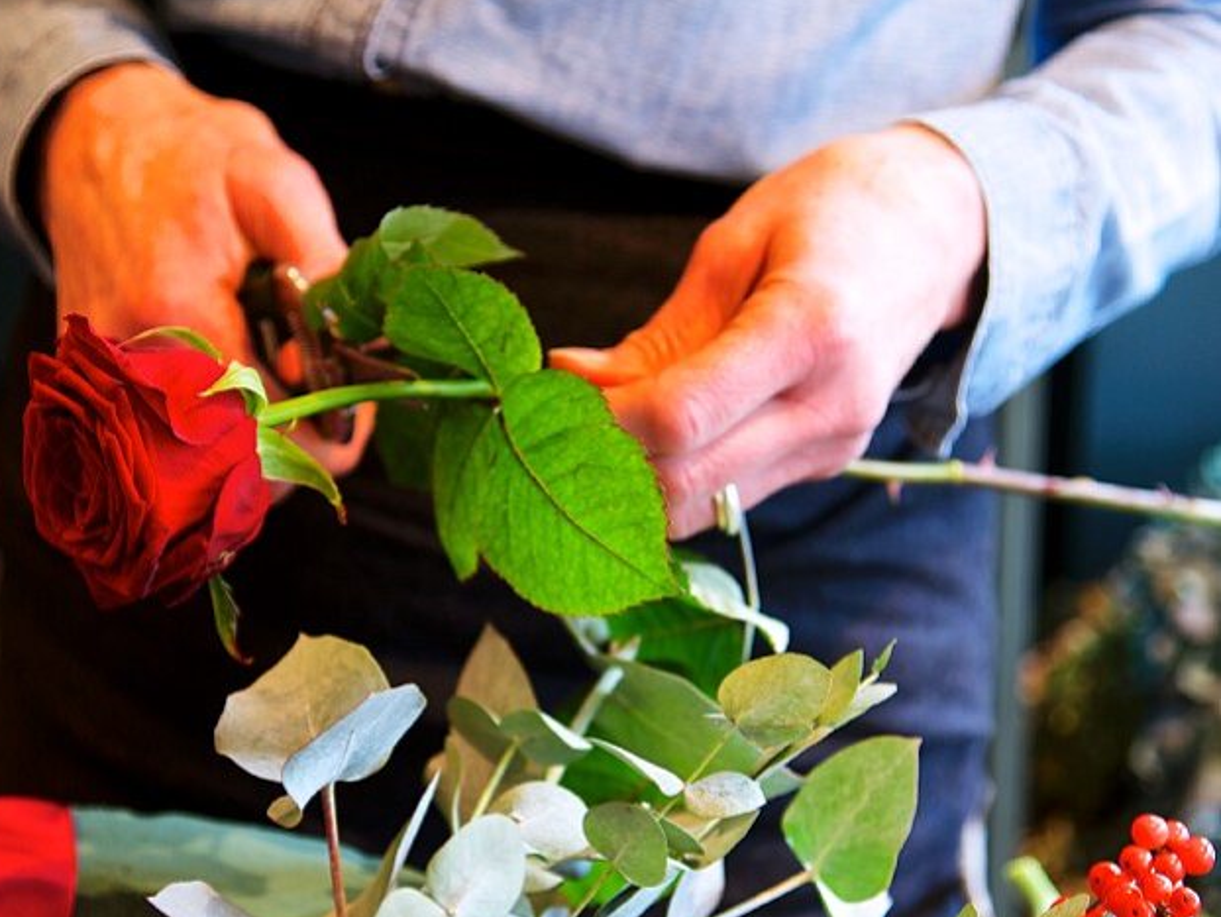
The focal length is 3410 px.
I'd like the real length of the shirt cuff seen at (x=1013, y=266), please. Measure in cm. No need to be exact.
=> around 12 cm
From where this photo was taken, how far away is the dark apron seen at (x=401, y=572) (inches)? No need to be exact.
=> It's roughly 47 in from the lens.
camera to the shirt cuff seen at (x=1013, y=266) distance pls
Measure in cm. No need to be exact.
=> 111 cm.
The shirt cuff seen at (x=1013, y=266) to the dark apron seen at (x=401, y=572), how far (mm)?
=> They're about 240 mm apart.
